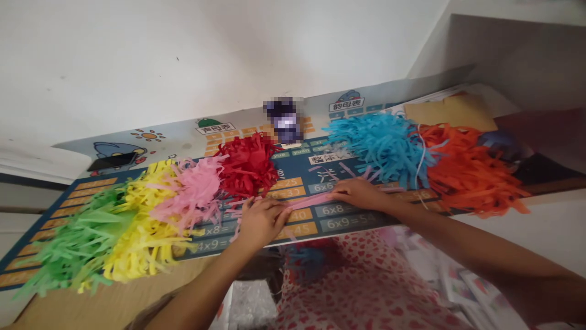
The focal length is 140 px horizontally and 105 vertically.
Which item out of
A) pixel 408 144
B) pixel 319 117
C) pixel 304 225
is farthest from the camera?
pixel 319 117

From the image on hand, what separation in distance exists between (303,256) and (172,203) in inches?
15.81

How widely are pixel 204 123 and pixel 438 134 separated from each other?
70.8 cm

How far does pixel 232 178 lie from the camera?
0.387 meters

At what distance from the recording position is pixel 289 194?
1.261 ft

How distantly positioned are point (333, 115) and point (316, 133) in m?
0.131

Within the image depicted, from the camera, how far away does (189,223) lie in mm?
360

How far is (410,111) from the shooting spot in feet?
1.573

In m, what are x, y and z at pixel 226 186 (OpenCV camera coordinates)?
(-0.191, 0.079, 0.395)

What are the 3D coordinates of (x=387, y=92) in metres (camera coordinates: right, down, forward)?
(0.308, -0.326, 0.488)

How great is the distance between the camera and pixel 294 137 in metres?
0.464

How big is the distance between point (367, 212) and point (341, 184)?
0.345 ft

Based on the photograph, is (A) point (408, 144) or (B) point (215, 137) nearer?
(A) point (408, 144)

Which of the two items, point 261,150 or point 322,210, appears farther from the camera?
point 261,150

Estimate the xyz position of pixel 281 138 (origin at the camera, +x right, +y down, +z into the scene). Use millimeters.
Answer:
(-46, -109, 451)

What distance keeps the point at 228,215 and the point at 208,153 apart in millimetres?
312

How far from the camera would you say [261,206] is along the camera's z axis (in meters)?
0.315

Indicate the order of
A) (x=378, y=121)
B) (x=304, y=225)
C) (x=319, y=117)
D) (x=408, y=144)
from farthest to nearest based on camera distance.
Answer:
(x=319, y=117)
(x=378, y=121)
(x=408, y=144)
(x=304, y=225)

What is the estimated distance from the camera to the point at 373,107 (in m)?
0.538

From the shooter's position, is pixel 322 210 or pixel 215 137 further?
pixel 215 137

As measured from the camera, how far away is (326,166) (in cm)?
42.0

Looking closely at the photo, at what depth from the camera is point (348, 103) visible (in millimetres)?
516

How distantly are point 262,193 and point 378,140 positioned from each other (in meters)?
0.365
